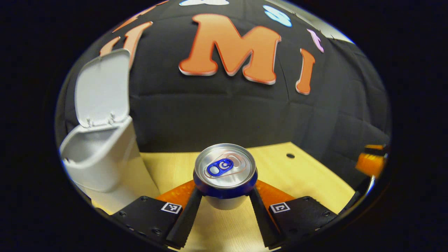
Estimate the camera's range to the table at (305, 178). (in inches) Answer in JSON. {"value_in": 13.2}
Measure how much further back pixel (261, 68) is relative to pixel (140, 66). (in inches) Answer in JSON. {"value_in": 4.7}
Compute the depth of pixel (260, 74) in camera coordinates. (in inches) Answer in JSON. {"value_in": 15.4}
What is the depth value of the blue pop can at (225, 165) (inches)? Answer in JSON. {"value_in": 3.7}
How big is the depth gap between pixel (287, 129) and pixel (168, 143) (inches)? Answer in JSON. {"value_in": 6.1}
how far the table at (305, 178) from the blue pop can at (225, 165)
(in inches) Answer in JSON. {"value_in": 18.4}
What's the range from the camera to pixel (234, 64) (inches)? Answer in JSON. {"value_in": 13.6}
